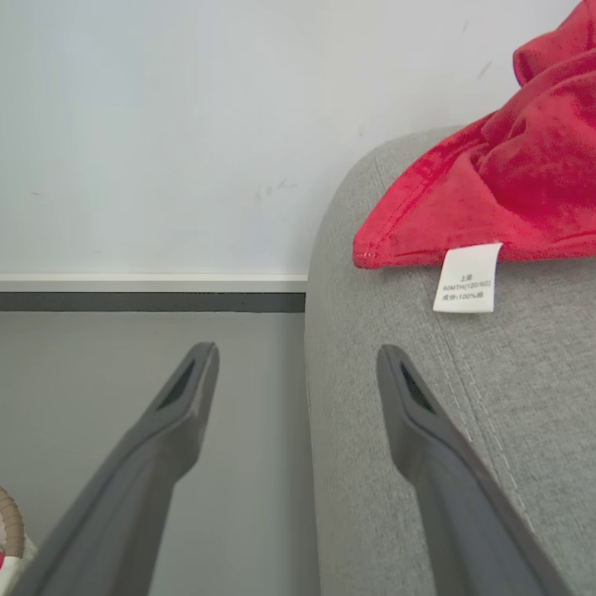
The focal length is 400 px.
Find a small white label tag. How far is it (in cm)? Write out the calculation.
Location: (467, 276)
Edge pixels: (441, 273), (494, 280)
Apparent span = √((494 − 441)² + (280 − 273)²) = 53 px
True span ≈ 2.2 cm
Depth = focal length × true span ÷ apparent span = 400 × 2.2 ÷ 53 = 16.6 cm
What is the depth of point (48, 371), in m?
0.535
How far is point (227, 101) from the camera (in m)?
0.425
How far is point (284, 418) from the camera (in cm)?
51.2
